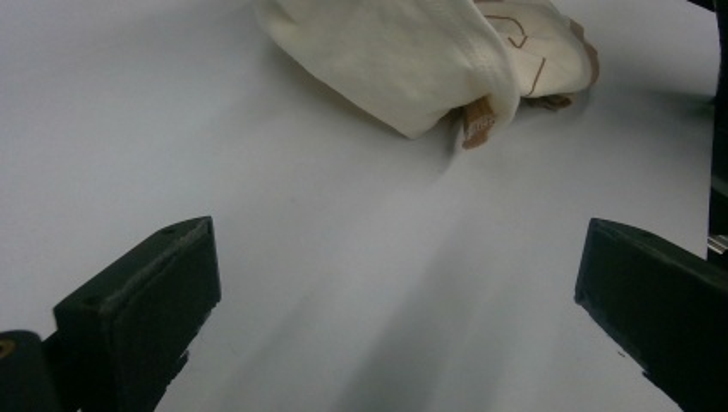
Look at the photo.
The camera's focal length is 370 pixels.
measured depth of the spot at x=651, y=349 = 66mm
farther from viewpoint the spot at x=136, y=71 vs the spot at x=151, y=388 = the spot at x=136, y=71
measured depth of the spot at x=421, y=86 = 170mm
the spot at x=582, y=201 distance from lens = 195mm
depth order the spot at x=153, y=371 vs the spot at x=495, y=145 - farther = the spot at x=495, y=145
